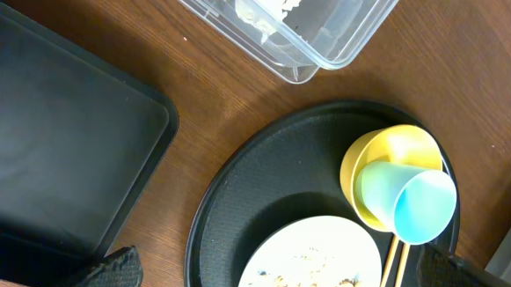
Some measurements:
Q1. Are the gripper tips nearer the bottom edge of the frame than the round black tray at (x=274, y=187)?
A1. Yes.

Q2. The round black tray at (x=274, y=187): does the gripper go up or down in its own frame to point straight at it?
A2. It's down.

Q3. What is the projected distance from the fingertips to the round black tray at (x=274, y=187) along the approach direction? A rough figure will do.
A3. Looks like 20 cm.

